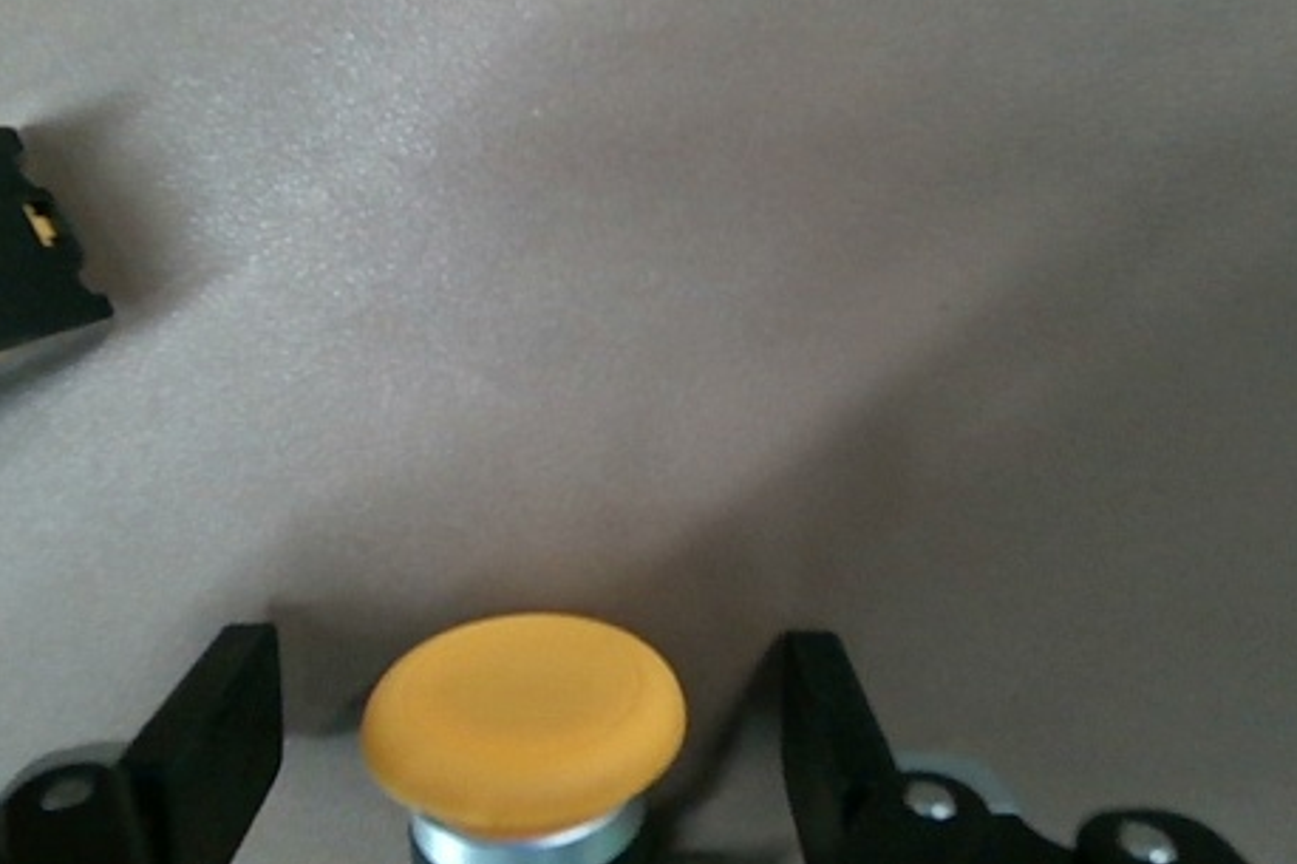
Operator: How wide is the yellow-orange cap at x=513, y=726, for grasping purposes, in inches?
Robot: ~1.5 in
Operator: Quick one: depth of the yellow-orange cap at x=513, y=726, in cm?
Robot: ~12.8 cm
